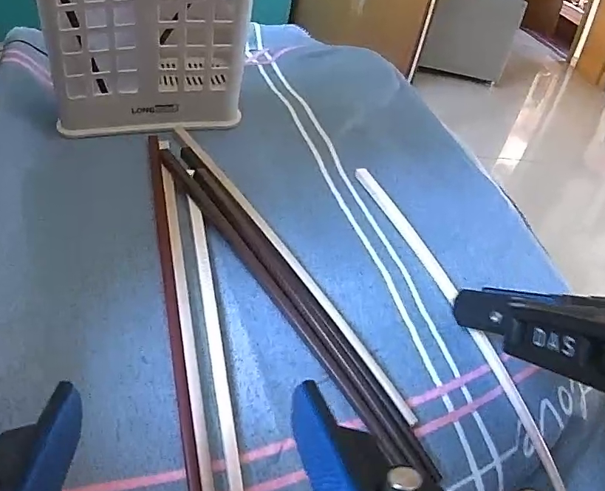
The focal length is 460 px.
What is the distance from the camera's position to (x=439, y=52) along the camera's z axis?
170.6 cm

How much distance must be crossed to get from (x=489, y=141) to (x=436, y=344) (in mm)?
1500

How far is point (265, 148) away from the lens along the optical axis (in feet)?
1.022

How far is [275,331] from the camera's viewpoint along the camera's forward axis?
8.22 inches

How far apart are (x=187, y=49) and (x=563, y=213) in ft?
4.829

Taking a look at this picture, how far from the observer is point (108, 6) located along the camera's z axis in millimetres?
225

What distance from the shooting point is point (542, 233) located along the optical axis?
121.7cm

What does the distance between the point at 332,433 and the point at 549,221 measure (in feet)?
4.706

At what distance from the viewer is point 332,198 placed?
11.37 inches

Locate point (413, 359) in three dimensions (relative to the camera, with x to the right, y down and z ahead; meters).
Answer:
(0.057, 0.054, 0.216)

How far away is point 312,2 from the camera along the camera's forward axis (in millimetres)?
1430

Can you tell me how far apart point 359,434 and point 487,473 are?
125 millimetres

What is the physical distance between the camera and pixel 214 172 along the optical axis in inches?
10.90

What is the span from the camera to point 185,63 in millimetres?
272

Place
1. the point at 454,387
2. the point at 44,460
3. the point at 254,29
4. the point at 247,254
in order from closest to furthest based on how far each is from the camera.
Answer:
the point at 44,460
the point at 454,387
the point at 247,254
the point at 254,29

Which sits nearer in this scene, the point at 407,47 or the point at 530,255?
the point at 530,255

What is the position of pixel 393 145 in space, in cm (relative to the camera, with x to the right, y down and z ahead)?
(7.2, -7.6, 34.1)

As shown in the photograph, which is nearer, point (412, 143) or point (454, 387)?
point (454, 387)

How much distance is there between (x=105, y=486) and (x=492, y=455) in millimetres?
169

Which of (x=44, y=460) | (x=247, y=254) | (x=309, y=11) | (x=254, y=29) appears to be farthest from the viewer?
(x=309, y=11)

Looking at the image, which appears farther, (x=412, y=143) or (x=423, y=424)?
(x=412, y=143)

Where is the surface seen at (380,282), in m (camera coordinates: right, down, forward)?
(0.044, 0.020, 0.248)

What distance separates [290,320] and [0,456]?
0.156 meters
